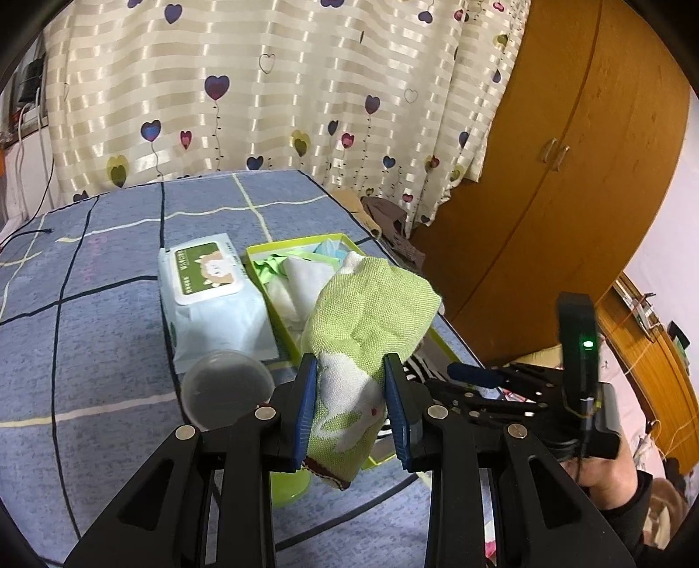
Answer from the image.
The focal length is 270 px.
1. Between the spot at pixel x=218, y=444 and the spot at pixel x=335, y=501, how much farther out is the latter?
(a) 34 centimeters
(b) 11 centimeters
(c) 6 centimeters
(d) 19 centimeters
b
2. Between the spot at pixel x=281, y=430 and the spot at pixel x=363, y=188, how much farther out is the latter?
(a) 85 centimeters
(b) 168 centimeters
a
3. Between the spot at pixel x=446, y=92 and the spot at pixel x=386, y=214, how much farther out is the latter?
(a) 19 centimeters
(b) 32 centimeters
b
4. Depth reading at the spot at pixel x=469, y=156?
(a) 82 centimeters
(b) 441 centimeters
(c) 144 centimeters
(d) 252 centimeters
a
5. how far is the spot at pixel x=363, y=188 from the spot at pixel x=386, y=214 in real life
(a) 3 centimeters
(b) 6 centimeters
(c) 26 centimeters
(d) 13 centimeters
d
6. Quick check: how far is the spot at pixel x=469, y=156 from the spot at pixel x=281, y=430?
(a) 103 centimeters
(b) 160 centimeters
a
